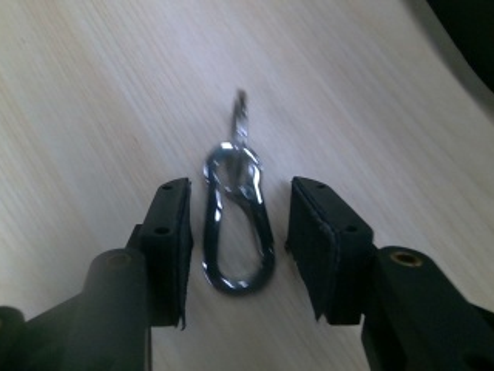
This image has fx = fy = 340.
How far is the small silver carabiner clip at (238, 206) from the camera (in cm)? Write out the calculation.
Actual size ≈ 6.8 cm
Edge pixels: (238, 91), (238, 294)
Size in the image = 294 - 91 = 203 px
Depth = focal length · actual size / size in the image = 340 · 6.8 / 203 = 11.4 cm
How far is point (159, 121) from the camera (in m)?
0.116
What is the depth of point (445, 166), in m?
0.113
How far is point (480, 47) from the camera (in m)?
0.112
